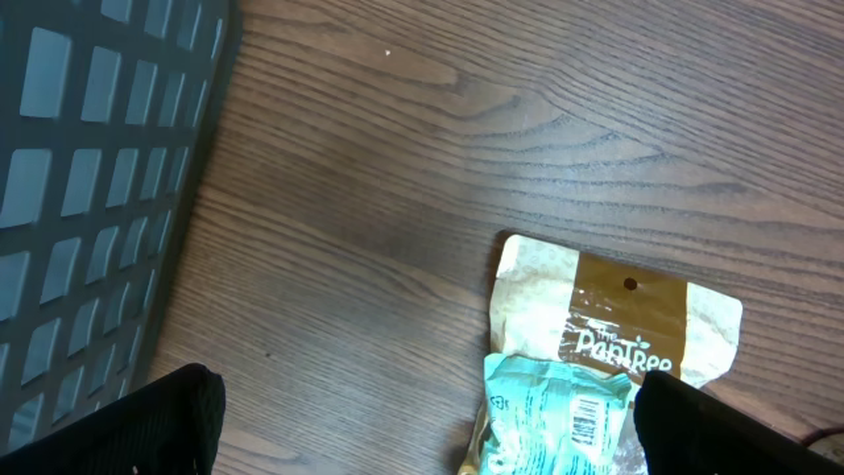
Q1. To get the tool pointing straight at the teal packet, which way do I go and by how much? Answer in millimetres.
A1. right: 75 millimeters / down: 117 millimeters

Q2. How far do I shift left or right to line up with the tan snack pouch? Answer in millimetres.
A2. right: 97 millimeters

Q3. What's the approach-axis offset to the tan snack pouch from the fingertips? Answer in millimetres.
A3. around 130 millimeters

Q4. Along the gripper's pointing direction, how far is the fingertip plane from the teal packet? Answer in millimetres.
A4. around 101 millimeters

